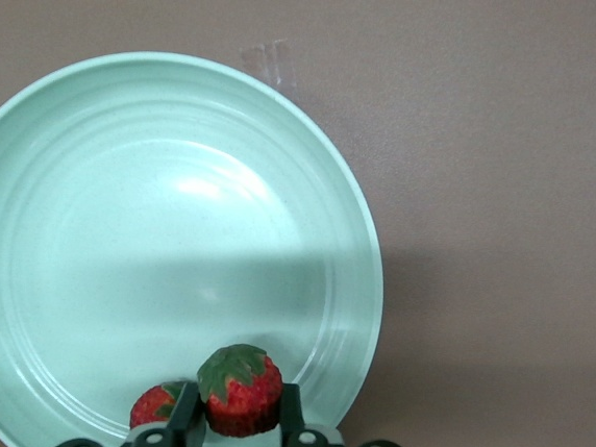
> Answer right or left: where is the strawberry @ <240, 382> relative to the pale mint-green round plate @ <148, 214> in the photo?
right
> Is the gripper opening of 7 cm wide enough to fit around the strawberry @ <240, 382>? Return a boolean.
true
